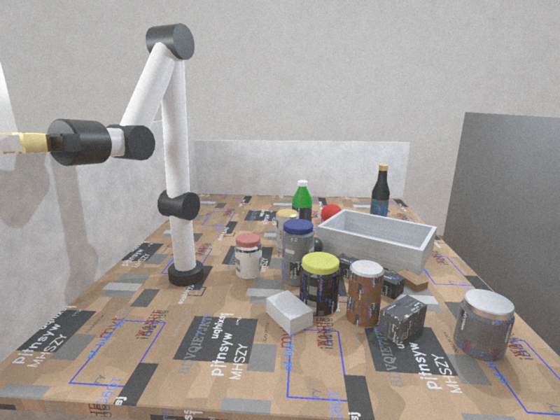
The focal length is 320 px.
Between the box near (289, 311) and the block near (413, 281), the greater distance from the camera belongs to the block.
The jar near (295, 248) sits 74.7 cm from the camera.
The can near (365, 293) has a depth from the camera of 61.4 cm.
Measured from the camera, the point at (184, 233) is 76.0 cm away.
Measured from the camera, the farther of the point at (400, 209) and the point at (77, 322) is the point at (400, 209).
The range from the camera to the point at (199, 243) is 102.3 cm.
